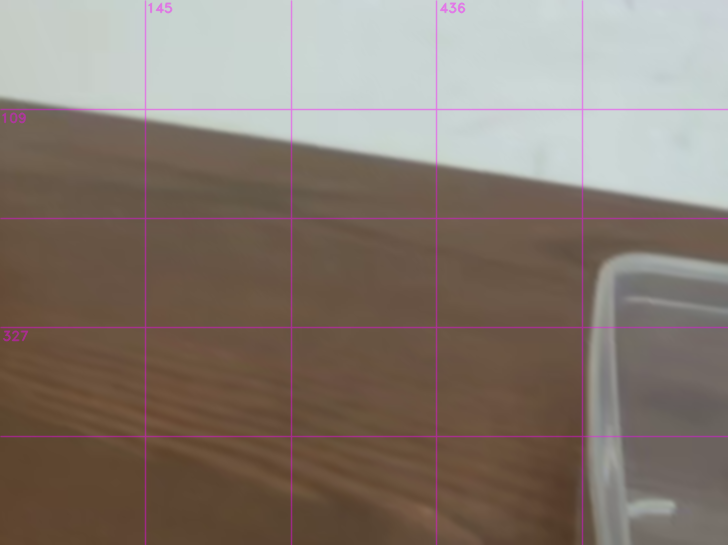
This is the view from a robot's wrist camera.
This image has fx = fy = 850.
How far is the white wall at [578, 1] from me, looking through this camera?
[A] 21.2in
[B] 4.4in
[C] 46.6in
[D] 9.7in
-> A
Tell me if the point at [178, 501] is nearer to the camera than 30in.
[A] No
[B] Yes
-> B
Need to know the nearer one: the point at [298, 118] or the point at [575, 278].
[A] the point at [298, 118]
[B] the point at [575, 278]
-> B
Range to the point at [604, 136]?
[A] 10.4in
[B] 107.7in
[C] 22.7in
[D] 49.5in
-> C
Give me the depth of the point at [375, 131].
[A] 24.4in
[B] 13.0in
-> A
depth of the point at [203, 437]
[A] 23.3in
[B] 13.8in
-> B
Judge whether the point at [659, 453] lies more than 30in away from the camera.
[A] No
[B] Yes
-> A
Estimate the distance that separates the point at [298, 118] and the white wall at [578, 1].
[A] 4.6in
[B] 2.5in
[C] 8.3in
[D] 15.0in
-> C
